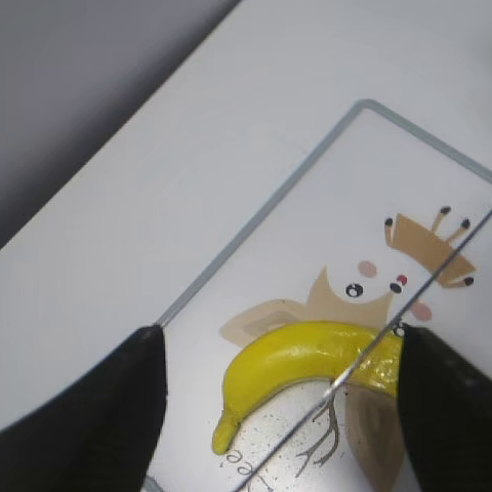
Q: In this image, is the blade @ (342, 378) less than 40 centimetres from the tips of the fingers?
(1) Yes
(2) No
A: (1) Yes
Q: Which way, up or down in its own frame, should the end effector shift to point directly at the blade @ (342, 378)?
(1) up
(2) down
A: (2) down
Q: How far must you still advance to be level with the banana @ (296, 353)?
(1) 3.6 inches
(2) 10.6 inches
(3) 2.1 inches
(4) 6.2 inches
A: (4) 6.2 inches
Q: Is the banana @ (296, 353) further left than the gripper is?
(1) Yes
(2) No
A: (2) No
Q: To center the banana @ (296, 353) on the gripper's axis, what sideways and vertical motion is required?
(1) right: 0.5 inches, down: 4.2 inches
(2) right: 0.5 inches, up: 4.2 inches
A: (1) right: 0.5 inches, down: 4.2 inches
